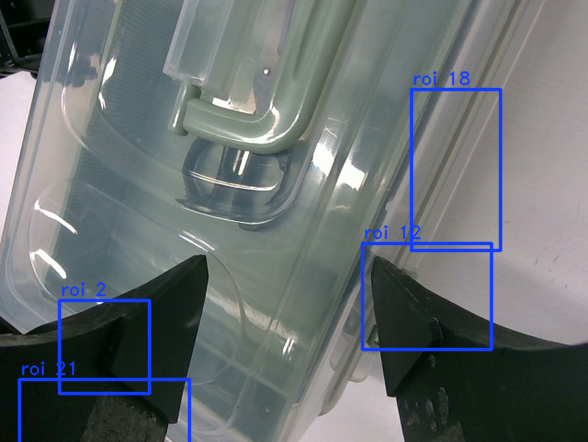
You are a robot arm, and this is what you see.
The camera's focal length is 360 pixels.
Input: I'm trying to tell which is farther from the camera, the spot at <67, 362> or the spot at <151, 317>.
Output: The spot at <151, 317>
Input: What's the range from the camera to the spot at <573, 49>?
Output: Roughly 10.8 inches
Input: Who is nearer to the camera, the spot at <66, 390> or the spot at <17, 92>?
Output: The spot at <66, 390>
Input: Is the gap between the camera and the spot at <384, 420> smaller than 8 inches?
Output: No
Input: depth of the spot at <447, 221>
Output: Roughly 12.3 inches
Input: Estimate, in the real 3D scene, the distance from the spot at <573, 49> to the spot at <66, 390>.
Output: Roughly 14.4 inches
